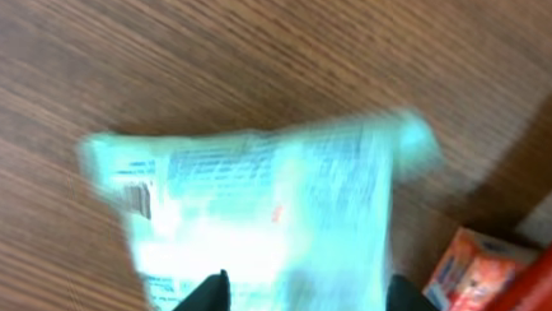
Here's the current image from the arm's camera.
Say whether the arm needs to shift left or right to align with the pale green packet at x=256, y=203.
Left.
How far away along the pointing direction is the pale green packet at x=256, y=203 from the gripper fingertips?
The pale green packet at x=256, y=203 is 6.3 cm ahead.
